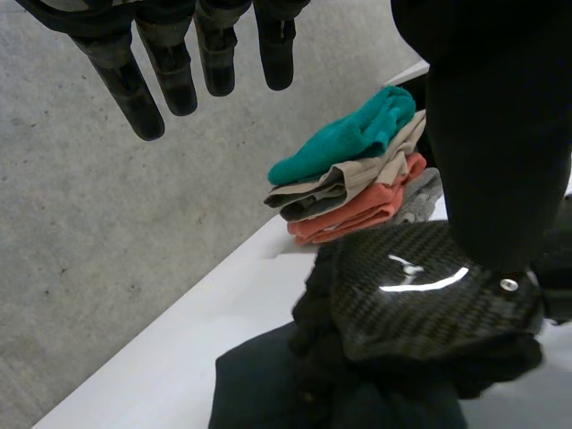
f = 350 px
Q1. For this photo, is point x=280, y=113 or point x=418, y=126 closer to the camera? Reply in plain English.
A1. That's point x=418, y=126.

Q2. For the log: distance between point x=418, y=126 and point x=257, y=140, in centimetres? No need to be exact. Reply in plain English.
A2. Roughly 50 centimetres.

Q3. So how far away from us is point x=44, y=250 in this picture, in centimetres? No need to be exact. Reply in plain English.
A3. Maybe 54 centimetres.

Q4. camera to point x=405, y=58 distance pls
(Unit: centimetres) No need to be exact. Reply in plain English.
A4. Its depth is about 194 centimetres.

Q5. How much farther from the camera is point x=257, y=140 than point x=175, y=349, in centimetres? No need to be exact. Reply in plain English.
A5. I'd say 43 centimetres.

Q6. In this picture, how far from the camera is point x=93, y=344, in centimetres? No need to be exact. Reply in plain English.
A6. The depth is 58 centimetres.

